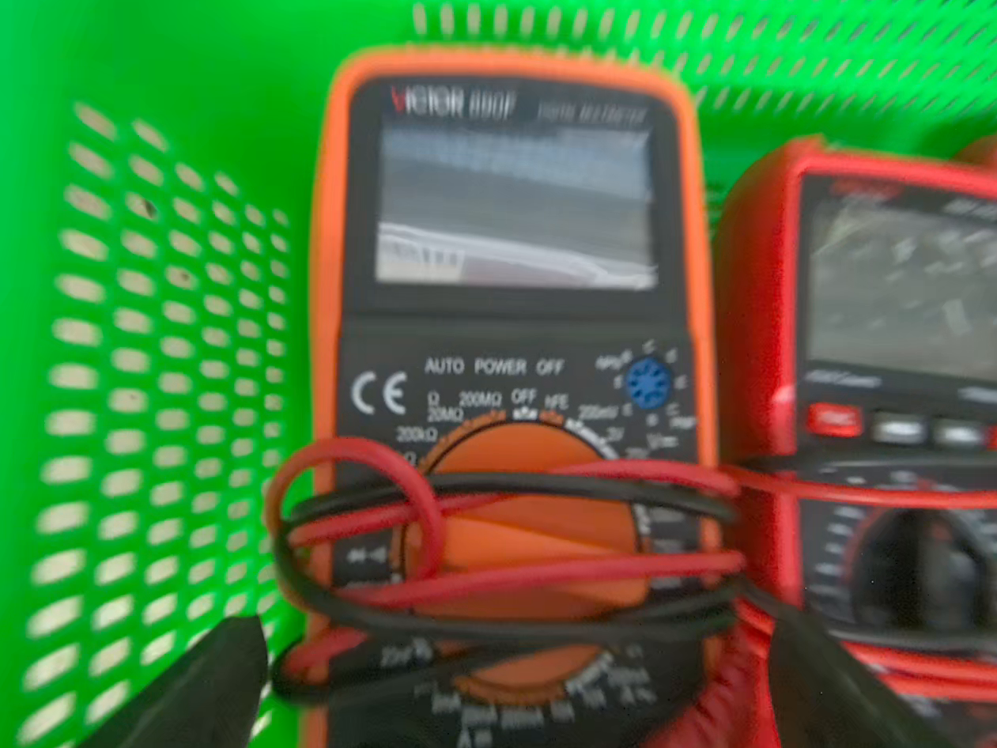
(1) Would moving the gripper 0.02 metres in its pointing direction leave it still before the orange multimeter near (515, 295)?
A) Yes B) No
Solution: A) Yes
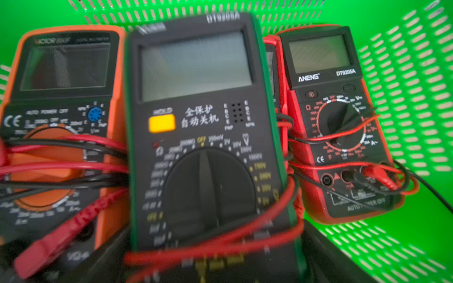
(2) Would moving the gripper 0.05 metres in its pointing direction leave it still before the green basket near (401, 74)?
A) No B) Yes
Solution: B) Yes
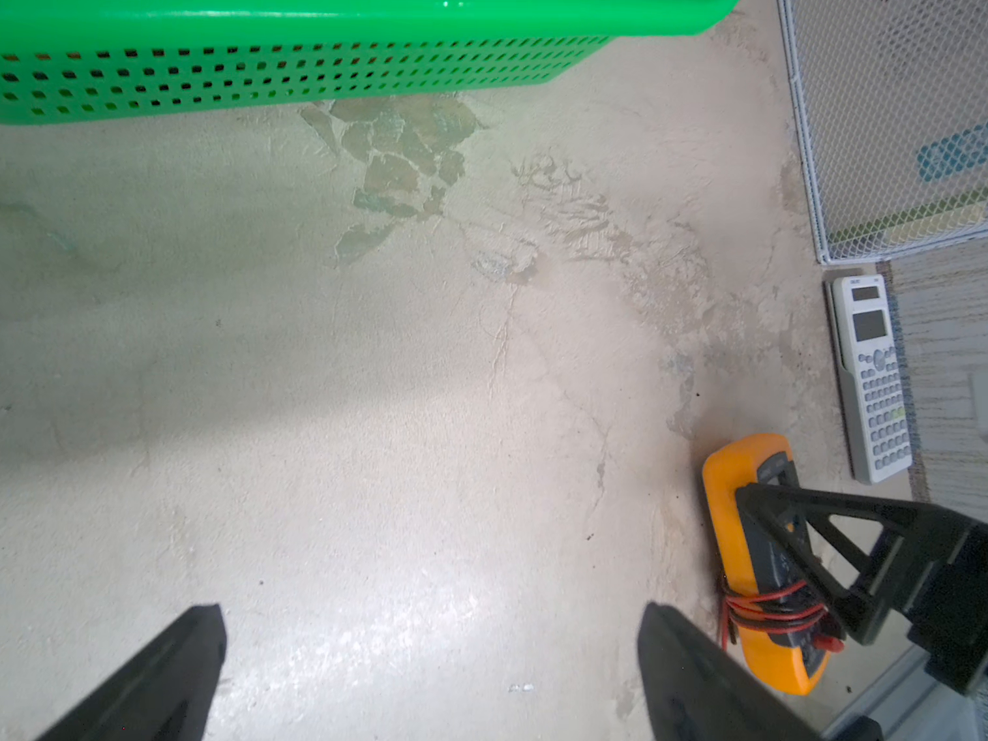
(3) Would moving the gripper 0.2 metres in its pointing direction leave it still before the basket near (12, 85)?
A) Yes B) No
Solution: B) No
